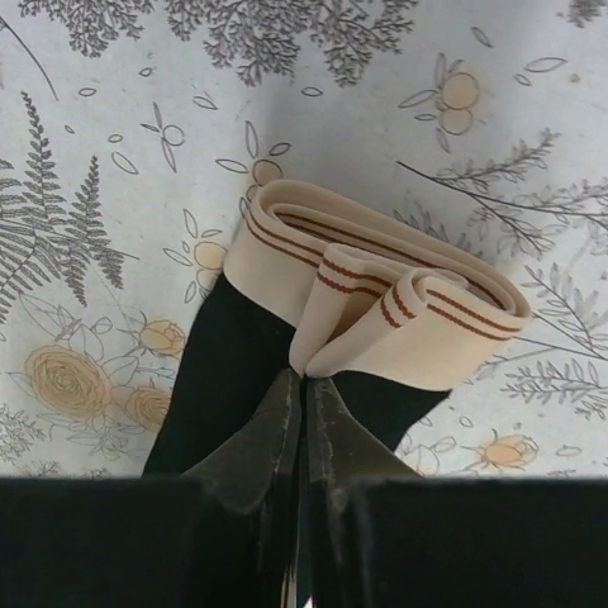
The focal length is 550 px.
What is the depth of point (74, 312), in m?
0.215
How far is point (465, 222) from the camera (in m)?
0.166
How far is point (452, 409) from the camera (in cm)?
20.3
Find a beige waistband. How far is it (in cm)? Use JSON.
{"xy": [402, 309], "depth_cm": 13.4}
